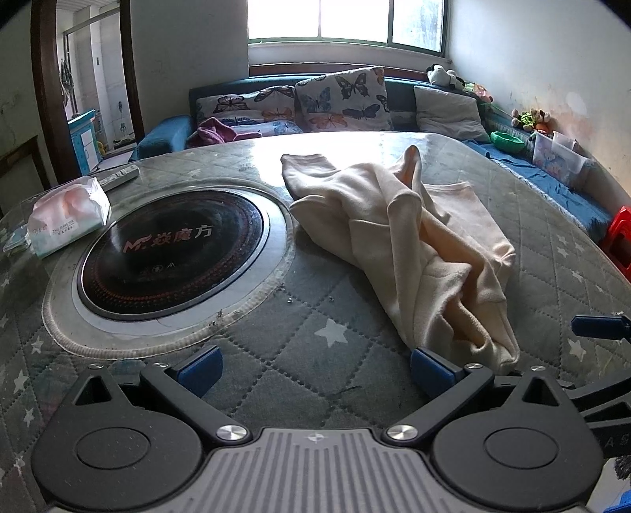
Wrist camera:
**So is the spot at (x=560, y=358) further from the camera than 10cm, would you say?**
Yes.

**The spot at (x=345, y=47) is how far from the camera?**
About 206.4cm.

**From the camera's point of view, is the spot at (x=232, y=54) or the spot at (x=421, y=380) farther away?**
The spot at (x=232, y=54).

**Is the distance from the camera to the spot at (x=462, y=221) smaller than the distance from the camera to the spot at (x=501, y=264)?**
No.

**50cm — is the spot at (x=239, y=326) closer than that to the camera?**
Yes.

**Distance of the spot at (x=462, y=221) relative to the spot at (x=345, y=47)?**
About 268.0cm.

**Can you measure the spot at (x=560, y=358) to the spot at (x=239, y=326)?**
About 27.7cm.

